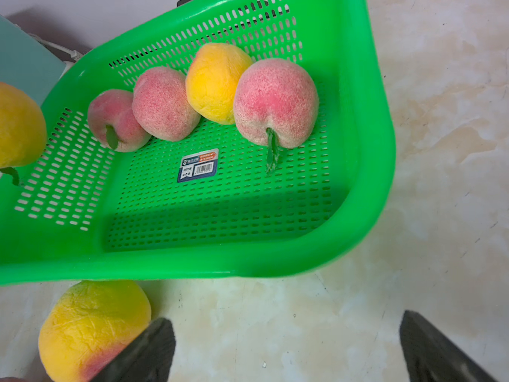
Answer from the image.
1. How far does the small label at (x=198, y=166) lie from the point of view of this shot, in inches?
12.0in.
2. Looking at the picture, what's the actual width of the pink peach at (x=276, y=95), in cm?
7.5cm.
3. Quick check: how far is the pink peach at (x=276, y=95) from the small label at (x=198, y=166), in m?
0.141m.
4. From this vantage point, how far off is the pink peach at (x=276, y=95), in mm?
214mm.
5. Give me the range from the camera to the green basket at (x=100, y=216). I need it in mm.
321mm.
